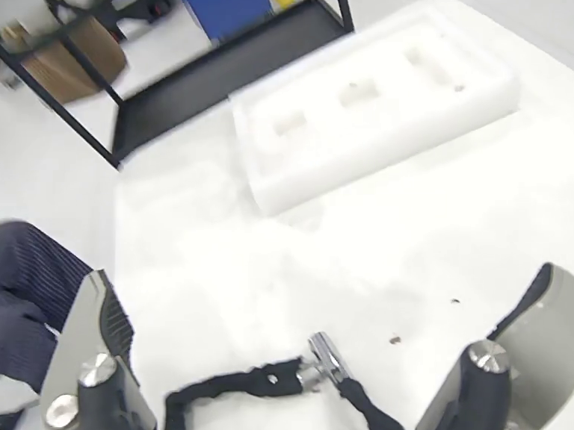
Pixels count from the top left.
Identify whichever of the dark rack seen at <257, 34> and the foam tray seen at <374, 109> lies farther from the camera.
dark rack

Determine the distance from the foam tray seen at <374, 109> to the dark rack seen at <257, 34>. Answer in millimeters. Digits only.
869

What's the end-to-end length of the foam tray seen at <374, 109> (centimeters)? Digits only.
30.5

